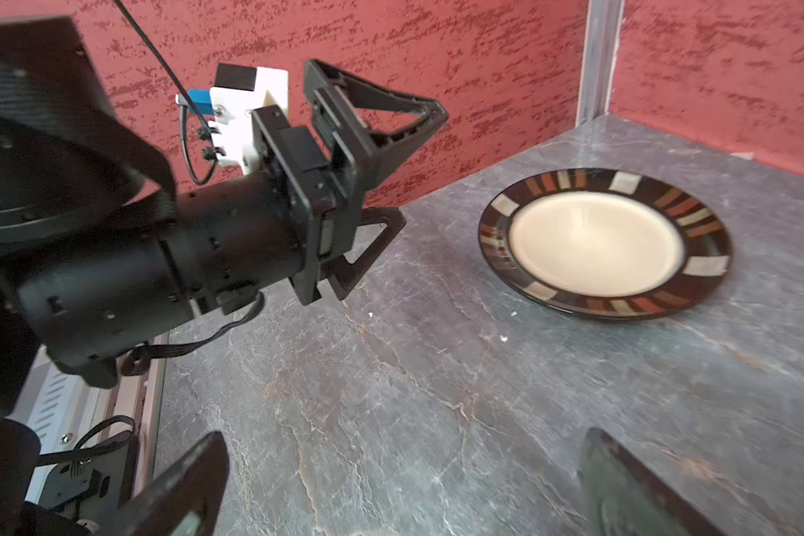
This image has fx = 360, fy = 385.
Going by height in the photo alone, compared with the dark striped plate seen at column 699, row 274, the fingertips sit lower.
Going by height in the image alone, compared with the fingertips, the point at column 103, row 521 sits lower.
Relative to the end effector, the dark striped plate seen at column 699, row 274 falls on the right.
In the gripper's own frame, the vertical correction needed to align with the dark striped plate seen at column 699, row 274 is 6.8cm down.
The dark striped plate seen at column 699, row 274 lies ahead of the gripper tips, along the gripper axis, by 19.9cm.
